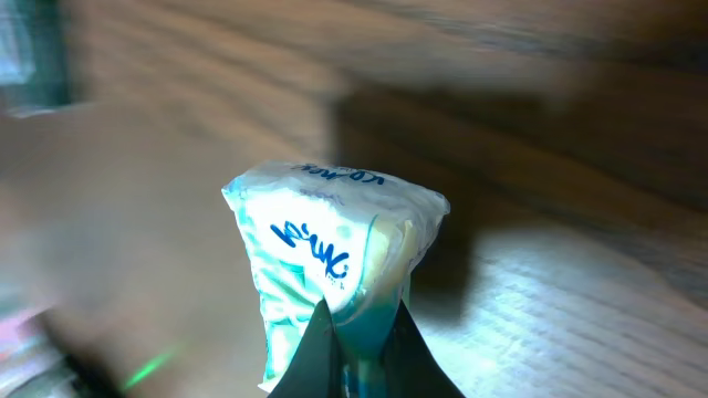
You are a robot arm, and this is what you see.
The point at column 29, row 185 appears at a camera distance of 0.34 meters.
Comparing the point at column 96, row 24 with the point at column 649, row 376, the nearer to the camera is the point at column 649, row 376.
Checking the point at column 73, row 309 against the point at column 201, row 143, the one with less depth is the point at column 201, row 143.
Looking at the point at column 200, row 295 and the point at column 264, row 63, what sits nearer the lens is the point at column 264, row 63.
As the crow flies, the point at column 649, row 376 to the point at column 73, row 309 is 0.55 meters.
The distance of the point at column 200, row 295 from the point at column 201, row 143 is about 0.11 meters.
